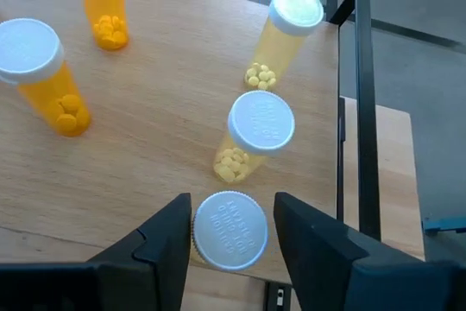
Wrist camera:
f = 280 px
<question>What side-to-side motion aligns the claw with the cap at column 261, row 123? Use cm.</question>
<answer>1 right</answer>
<question>What side-to-side motion aligns the claw with the yellow bottle at column 22, row 44? Use cm.</question>
<answer>8 left</answer>
<question>how far ahead along the gripper direction is the cap at column 261, row 123
Use cm.</question>
<answer>1</answer>
<question>in my own camera frame should I move up or down so I'm pointing straight at the yellow bottle at column 22, row 44</question>
<answer>up</answer>
<question>How far is it, along the gripper's heading, from the fingertips to the yellow bottle at column 22, row 44? Use cm.</question>
<answer>2</answer>
